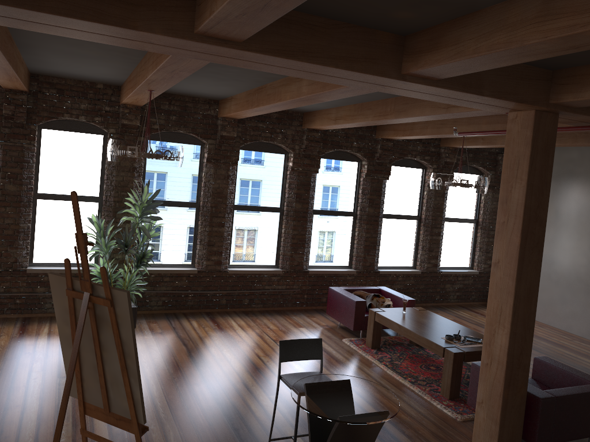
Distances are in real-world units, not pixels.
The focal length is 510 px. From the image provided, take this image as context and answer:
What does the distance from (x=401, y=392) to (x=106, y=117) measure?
5.41m

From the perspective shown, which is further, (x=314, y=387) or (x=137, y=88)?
(x=137, y=88)

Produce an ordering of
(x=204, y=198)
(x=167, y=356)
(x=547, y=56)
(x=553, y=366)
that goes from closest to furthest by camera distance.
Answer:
(x=547, y=56) → (x=553, y=366) → (x=167, y=356) → (x=204, y=198)

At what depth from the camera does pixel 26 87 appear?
6.48 m

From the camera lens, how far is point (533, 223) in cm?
440

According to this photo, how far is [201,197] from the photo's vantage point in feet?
26.8

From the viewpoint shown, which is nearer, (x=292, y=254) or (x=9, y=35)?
(x=9, y=35)

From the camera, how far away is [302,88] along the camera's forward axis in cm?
512

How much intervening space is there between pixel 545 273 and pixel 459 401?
4903 millimetres

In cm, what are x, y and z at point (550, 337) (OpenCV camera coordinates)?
(429, 236, 858)

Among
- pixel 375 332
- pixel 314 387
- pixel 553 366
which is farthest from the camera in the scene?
pixel 375 332

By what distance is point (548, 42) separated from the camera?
252 centimetres

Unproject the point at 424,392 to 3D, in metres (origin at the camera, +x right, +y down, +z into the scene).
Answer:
(1.46, 2.21, 5.78)

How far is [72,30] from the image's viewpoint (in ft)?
9.87

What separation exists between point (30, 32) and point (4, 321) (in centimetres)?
428

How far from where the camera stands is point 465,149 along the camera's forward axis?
10.1 meters

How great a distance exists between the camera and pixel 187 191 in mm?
8172

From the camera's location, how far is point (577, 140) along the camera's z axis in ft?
23.5

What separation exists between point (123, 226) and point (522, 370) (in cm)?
565

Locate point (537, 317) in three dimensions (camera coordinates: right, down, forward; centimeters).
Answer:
(458, 226, 962)

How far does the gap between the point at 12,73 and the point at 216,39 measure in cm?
336

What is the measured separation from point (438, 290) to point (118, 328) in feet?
26.4

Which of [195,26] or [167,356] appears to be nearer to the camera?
[195,26]
